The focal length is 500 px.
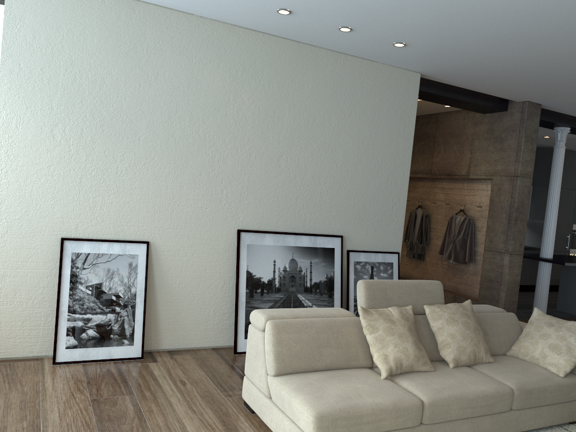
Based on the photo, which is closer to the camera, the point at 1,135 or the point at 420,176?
the point at 1,135

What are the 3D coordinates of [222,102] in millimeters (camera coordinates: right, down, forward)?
(-598, -1034, 4549)

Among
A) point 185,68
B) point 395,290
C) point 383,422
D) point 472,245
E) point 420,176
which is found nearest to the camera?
point 383,422

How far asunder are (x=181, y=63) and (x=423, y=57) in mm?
2367

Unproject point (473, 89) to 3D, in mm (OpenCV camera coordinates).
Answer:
(2243, -1535, 6037)

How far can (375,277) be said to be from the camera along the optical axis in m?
5.43

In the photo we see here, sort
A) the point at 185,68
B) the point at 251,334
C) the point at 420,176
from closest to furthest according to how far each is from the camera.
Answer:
the point at 251,334
the point at 185,68
the point at 420,176

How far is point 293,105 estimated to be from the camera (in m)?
4.87

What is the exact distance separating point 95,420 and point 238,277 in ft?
6.10

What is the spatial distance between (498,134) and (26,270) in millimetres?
5849

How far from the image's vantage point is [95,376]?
378cm

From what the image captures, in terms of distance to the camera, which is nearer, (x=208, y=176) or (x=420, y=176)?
(x=208, y=176)

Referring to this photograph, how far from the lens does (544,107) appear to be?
262 inches

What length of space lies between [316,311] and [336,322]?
20cm

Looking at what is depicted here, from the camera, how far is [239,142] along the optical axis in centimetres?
465

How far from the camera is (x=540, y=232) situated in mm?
10330

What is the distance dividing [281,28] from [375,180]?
1.87 meters

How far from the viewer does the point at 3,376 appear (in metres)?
3.62

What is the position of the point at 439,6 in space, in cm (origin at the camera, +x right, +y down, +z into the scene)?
(111, -154, 366)

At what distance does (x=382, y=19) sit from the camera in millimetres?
4033

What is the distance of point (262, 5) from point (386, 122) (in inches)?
78.8

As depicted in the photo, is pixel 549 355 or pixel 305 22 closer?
pixel 549 355

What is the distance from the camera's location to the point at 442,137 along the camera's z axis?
764cm
